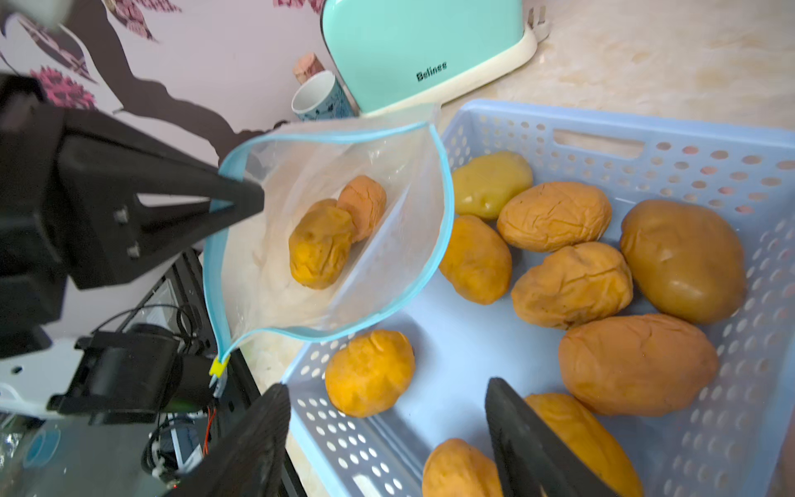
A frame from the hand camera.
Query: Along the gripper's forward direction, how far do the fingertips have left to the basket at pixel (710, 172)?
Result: Looks like 5.5 inches.
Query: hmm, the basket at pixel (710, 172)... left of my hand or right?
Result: From what I can see, right.
